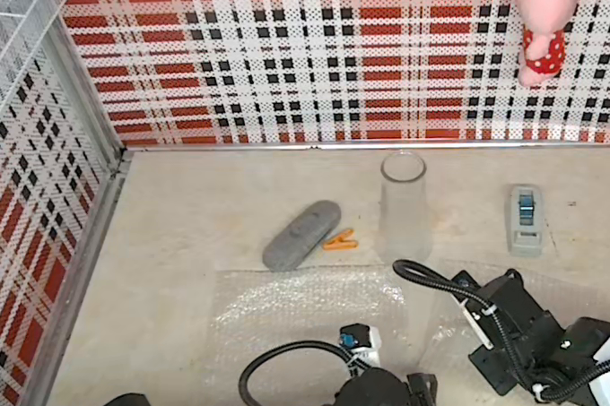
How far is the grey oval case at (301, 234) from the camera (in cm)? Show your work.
Real span ≈ 16.3 cm
Endpoints: (268, 267), (334, 201)
Apparent span = sqrt((334 - 268)^2 + (267 - 201)^2) = 93 px
Focal length ≈ 660 px
Depth = focal length * real span / apparent span = 660 * 16.3 / 93 = 115.7 cm
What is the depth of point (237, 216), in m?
1.135
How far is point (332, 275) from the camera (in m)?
1.033
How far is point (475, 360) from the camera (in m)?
0.793
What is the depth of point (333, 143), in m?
1.297
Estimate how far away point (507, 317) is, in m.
0.671
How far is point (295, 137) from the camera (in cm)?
128.6
